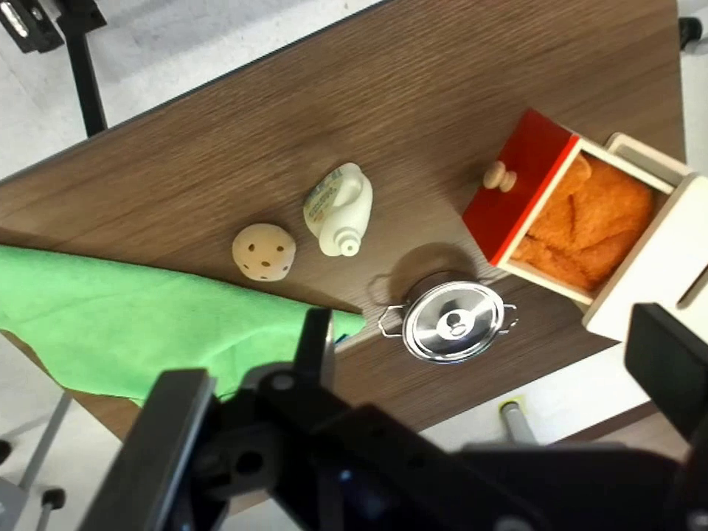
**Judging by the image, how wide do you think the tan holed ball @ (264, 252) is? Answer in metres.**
roughly 0.052 m

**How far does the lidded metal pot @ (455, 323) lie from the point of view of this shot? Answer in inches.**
roughly 20.5 in

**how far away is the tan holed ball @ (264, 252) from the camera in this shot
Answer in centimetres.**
roughly 44.0 cm

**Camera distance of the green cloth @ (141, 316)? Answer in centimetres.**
roughly 47.3 cm

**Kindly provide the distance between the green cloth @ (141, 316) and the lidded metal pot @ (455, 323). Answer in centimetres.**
roughly 28.4 cm

